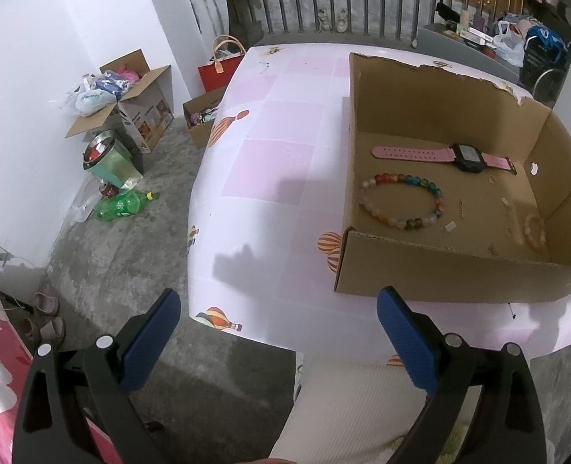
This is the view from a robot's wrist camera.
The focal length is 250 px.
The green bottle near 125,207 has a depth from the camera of 83.5 cm.
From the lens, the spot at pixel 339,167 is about 27.2 cm away.
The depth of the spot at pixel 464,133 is 24.0 cm.
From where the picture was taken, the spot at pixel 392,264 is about 12.7 cm away.
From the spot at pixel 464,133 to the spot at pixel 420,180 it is 11.0 cm.
